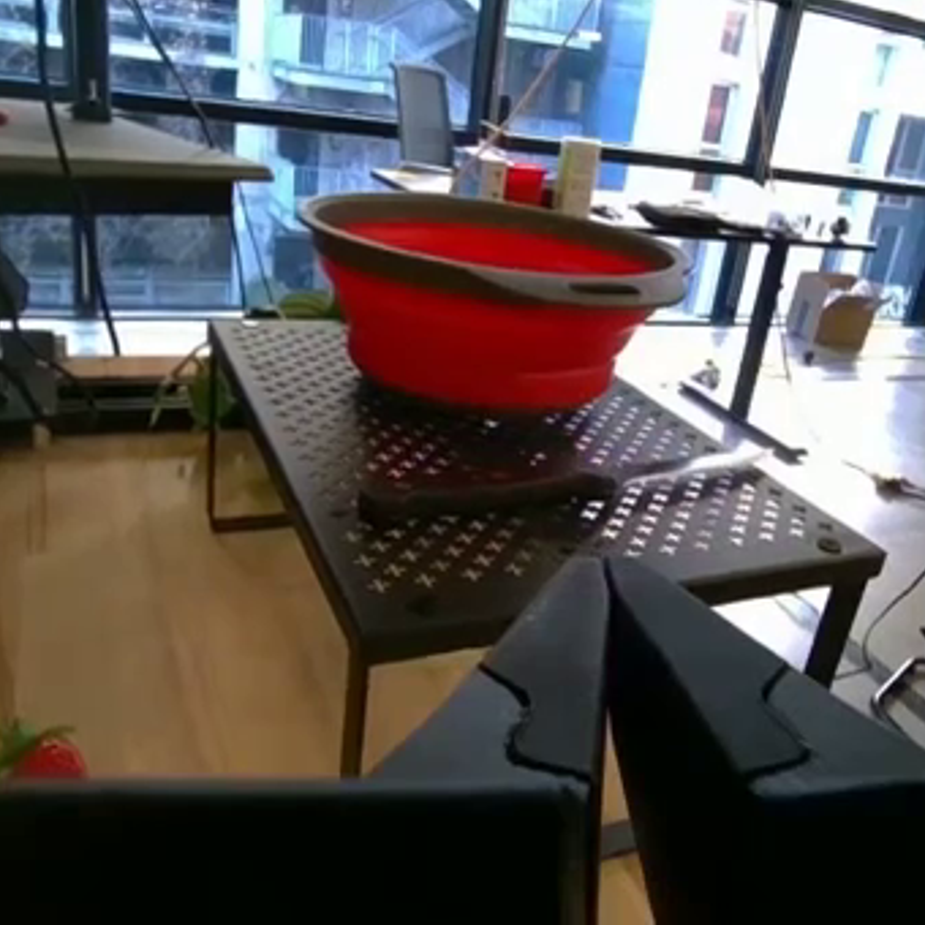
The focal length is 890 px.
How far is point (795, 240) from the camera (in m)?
2.711
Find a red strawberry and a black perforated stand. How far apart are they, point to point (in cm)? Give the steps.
Red strawberry: at (39, 757), depth ~ 34.3 cm
Black perforated stand: at (433, 583), depth ~ 28.8 cm
Difference in the image plane ~ 17.8 cm
Depth difference = 34.3 - 28.8 = 5.5 cm
Total distance = sqrt(difference in the image plane**2 + depth difference**2) = sqrt(17.8**2 + 5.5**2) = 18.6 cm
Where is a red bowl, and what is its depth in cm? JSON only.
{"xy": [499, 295], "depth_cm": 35.5}
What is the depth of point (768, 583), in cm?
32.8
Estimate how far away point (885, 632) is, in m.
2.127
